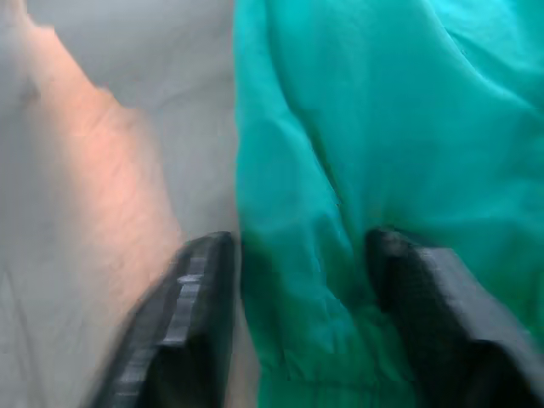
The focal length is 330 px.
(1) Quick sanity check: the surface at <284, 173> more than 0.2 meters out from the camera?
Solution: Nope
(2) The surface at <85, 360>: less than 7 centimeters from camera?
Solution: Nope
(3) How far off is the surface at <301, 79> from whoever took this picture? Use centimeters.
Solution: Around 10.5 centimeters
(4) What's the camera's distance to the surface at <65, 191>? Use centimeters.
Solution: Around 13.2 centimeters
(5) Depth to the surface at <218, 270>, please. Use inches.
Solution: Around 2.9 inches
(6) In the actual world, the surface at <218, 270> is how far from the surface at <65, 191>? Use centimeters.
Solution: Around 9.5 centimeters
